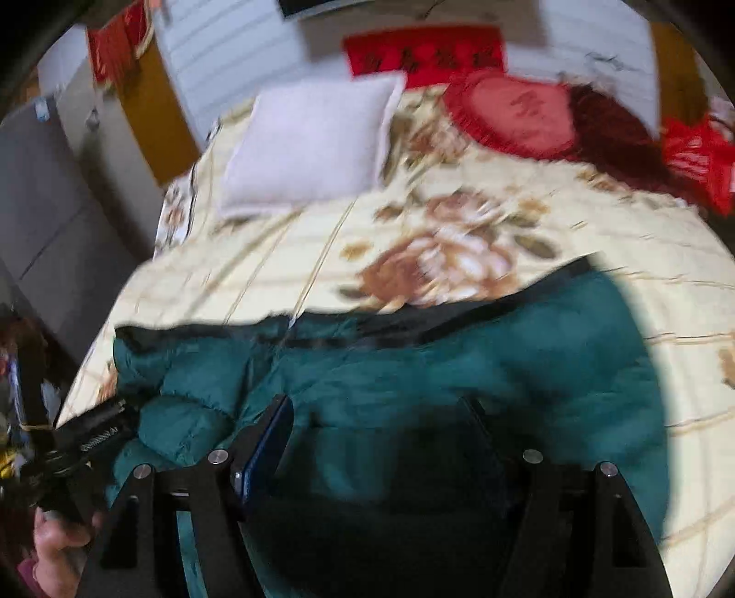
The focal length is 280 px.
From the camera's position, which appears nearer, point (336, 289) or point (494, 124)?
point (336, 289)

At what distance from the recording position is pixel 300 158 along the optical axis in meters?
0.498

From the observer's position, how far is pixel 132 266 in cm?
104.2

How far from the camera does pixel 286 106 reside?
19.43 inches

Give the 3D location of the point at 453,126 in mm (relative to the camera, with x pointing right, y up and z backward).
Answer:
(235, 561, -629)

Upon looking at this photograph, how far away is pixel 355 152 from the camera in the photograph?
49.5 cm

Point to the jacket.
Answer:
(460,368)

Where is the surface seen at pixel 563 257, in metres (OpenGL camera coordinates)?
(0.229, 0.081, -0.272)

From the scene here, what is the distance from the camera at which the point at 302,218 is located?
479 mm

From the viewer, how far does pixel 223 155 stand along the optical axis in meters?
0.606

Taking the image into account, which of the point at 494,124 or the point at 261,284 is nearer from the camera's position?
the point at 261,284

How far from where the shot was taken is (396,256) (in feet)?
1.102

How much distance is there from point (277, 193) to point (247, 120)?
0.367 meters

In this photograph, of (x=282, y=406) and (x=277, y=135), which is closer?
(x=282, y=406)

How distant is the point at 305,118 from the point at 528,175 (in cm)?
50.5

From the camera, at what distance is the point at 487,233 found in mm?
330

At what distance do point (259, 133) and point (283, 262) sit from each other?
1.305 feet

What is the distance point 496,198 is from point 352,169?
0.937 ft

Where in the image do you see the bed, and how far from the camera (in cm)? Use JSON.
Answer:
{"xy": [597, 230], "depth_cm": 28.9}
